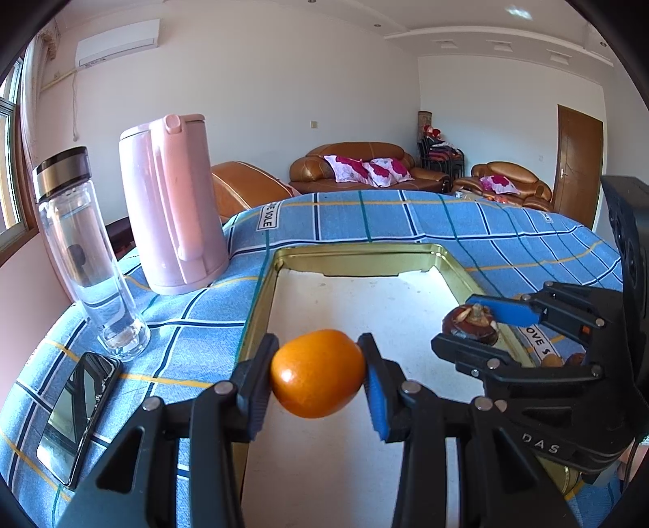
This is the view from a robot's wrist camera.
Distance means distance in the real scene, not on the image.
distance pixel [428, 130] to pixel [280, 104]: 258.3 cm.
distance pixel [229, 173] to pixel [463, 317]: 132.9 cm.
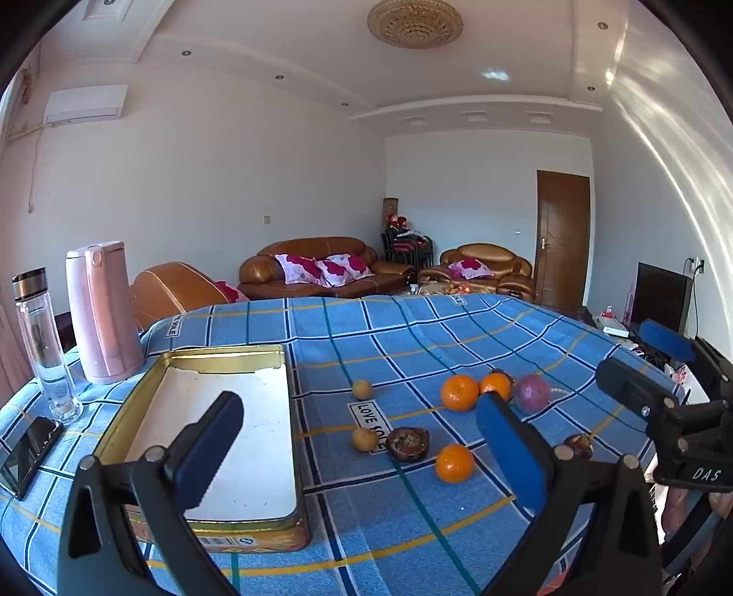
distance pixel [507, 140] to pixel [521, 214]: 122.5 cm.
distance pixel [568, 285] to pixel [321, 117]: 433.8 cm.
